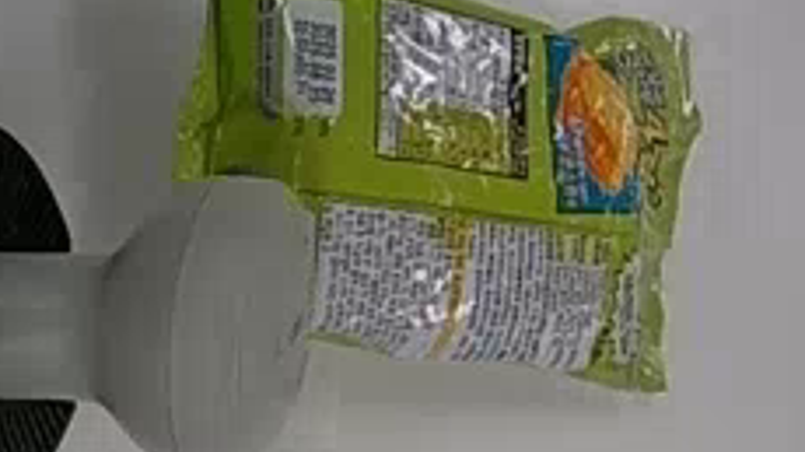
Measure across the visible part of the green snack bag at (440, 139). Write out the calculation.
True size ≈ 13.3 cm
Endpoints: (405, 359), (462, 2)
Apparent size = √((462 − 405)² + (359 − 2)²) = 362 px
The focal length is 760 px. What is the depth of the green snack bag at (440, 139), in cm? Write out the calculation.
Distance from the camera = focal length × true size ÷ apparent size = 760 × 13.3 ÷ 362 = 27.9 cm
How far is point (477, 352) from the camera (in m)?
0.291
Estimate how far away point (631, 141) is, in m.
0.316
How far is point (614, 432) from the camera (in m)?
0.366
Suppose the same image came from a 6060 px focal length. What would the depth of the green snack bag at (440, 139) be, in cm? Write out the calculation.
Distance from the camera = focal length × true size ÷ apparent size = 6060 × 13.3 ÷ 362 = 222.6 cm
